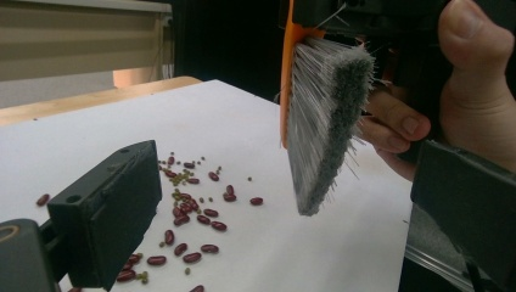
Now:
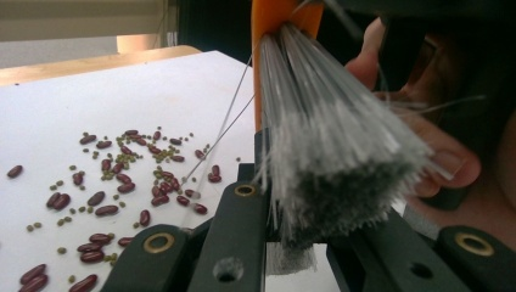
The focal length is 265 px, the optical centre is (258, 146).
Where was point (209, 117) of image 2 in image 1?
[218, 141]
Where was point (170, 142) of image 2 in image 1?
[184, 166]
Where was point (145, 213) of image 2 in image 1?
[169, 233]
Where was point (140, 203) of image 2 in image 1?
[163, 224]
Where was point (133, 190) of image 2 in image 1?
[155, 212]
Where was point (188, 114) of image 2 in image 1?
[197, 140]
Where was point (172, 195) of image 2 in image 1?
[192, 215]
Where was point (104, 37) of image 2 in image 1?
[100, 72]
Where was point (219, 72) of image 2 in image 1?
[221, 99]
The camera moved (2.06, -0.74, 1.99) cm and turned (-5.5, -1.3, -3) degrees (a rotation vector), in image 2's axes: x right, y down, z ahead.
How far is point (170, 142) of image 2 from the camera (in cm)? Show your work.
In image 1: (184, 166)
Lens distortion: small
Without the rotation = (184, 166) rotated by (5.5, 1.3, 3) degrees = (190, 137)
Shift in x = 190 - 170 = 20 px
Pixels from centre = 190 - 258 = -68 px
Depth = (focal length * move right - pixels from centre * move ahead) / shift = (265 * 2.06 - (-68) * 1.99) / 20 = (545.9 - (-135.32)) / 20 = 681.22 / 20 = 34.1 cm
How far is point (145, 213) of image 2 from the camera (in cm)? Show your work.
In image 1: (169, 233)
Lens distortion: small
Without the rotation = (169, 233) rotated by (5.5, 1.3, 3) degrees = (174, 201)
Shift in x = 174 - 145 = 29 px
Pixels from centre = 174 - 258 = -84 px
Depth = (focal length * move right - pixels from centre * move ahead) / shift = (265 * 2.06 - (-84) * 1.99) / 29 = (545.9 - (-167.16)) / 29 = 713.06 / 29 = 24.6 cm
